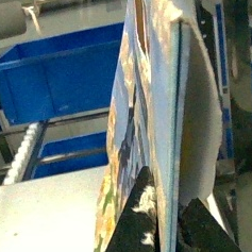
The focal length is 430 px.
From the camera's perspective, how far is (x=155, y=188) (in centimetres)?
8.8

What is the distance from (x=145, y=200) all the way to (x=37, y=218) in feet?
1.874

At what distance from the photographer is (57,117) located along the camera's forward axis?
1.105m

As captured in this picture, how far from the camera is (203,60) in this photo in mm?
82

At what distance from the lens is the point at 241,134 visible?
2.236ft

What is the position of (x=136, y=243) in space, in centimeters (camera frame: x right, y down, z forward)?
(0.2, 2.0, 7.5)

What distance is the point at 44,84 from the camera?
1052 mm

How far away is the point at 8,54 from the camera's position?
119.2cm

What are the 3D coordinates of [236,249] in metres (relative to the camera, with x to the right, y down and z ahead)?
(0.019, 0.021, 0.075)

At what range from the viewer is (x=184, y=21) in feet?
0.240

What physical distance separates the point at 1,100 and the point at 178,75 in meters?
1.057

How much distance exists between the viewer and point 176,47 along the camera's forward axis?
0.250 feet

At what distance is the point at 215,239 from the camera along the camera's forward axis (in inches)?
3.02

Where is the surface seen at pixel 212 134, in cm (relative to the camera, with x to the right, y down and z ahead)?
(1.9, 0.2, 9.4)
